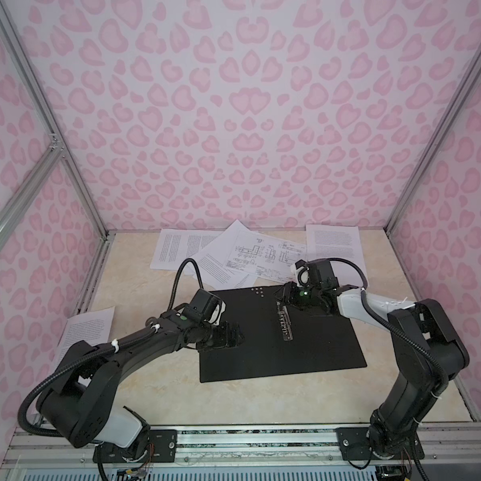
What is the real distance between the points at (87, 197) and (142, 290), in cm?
40.7
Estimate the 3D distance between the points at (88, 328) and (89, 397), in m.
0.584
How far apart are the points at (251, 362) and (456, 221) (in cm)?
76.0
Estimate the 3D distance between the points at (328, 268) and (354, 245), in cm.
46.9
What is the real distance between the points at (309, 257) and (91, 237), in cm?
86.2
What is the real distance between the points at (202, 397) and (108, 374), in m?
0.463
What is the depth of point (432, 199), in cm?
102.4
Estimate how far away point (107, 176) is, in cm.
106.8
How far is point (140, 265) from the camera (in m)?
1.132
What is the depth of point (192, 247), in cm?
117.6
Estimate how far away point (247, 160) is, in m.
1.033
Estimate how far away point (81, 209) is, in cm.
112.5
